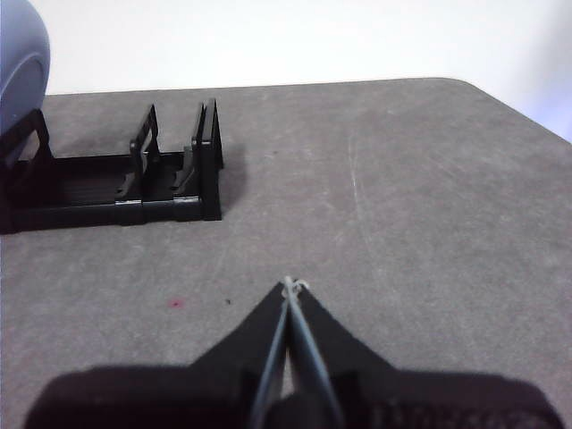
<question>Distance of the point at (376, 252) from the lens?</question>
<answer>333mm.</answer>
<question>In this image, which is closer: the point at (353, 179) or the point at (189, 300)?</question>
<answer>The point at (189, 300).</answer>
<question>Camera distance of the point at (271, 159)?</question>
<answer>479mm.</answer>
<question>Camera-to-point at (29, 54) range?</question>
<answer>334mm.</answer>
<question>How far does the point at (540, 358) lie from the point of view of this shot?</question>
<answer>248mm.</answer>
